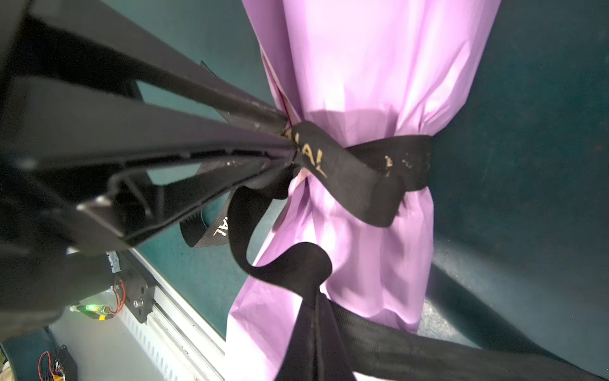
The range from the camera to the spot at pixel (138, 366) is 33 centimeters.
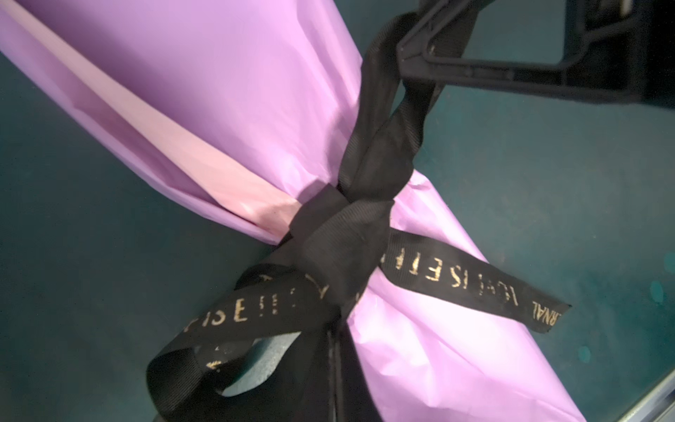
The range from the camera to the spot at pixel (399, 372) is 13 centimeters.
